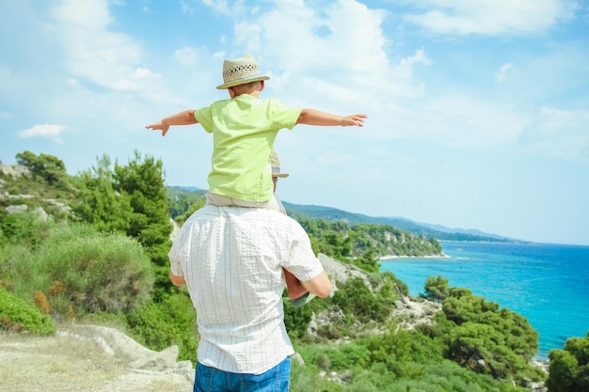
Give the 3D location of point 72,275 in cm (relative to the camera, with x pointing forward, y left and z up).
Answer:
(1380, 638, -230)

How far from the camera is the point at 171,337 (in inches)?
583

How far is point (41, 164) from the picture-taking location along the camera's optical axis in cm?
4550

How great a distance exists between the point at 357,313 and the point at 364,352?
43.8 ft

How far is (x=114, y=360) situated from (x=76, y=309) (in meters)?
6.83

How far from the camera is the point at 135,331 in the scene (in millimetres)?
14516

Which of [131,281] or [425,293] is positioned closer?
[131,281]

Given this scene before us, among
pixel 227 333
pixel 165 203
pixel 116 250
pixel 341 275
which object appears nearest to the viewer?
pixel 227 333

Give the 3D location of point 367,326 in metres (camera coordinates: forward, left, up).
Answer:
(34.12, -5.19, -9.31)

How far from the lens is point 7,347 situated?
302 inches

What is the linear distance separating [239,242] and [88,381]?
5.55m

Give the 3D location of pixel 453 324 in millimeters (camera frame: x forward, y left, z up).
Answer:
(34031, -11257, -9152)

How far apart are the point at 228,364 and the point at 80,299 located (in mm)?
13884

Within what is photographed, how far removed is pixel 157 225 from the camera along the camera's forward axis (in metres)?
20.6

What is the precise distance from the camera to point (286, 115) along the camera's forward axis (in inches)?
68.2

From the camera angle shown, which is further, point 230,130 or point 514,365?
point 514,365

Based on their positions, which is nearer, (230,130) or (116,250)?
(230,130)

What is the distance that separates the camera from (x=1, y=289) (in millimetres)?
9812

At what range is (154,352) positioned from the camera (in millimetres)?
8805

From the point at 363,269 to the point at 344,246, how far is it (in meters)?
6.15

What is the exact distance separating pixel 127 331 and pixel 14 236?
26.6ft

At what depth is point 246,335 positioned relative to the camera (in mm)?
1659

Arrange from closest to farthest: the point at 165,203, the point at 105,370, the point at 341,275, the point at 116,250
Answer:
the point at 105,370 → the point at 116,250 → the point at 165,203 → the point at 341,275
